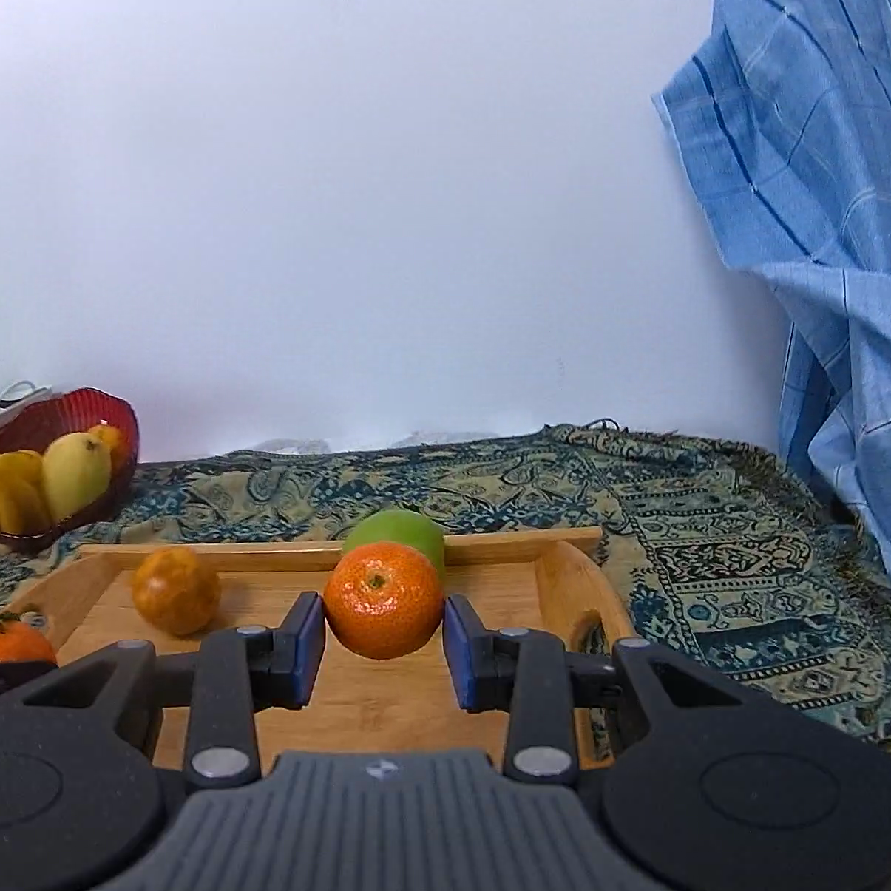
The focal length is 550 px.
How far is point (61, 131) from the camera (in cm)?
56.1
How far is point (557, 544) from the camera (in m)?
0.316
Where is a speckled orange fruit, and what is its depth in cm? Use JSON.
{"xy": [384, 592], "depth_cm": 13.3}
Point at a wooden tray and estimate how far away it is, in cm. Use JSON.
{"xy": [523, 579], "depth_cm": 31.6}
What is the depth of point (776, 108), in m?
0.375
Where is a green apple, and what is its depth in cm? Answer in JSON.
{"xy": [396, 525], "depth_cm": 28.6}
